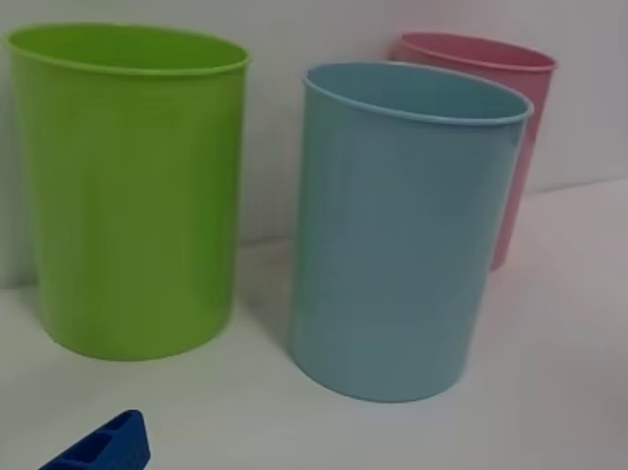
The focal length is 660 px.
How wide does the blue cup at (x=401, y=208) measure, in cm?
14.1cm
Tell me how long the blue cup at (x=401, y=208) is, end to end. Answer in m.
0.266m
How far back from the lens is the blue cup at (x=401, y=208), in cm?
42.4cm
